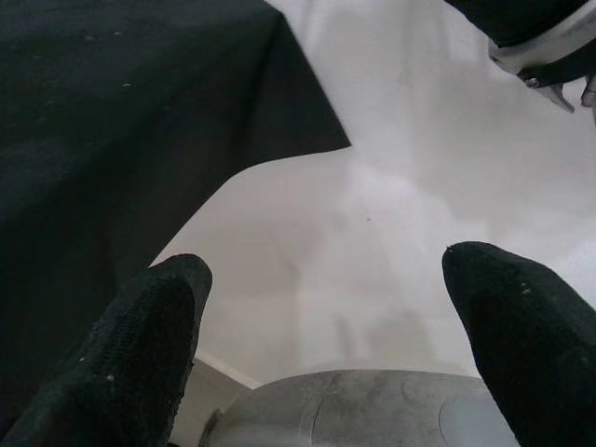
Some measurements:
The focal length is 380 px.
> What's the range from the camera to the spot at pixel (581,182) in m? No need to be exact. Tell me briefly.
Depth: 0.31 m.
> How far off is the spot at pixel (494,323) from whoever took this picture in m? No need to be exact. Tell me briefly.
Depth: 0.08 m.
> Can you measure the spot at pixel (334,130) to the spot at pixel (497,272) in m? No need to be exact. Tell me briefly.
0.29 m or so.
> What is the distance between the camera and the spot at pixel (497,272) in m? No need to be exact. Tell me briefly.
Depth: 0.08 m.
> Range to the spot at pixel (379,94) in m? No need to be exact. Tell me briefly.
Roughly 0.32 m from the viewpoint.
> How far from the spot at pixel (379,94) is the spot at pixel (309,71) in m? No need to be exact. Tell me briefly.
Estimated: 0.06 m.
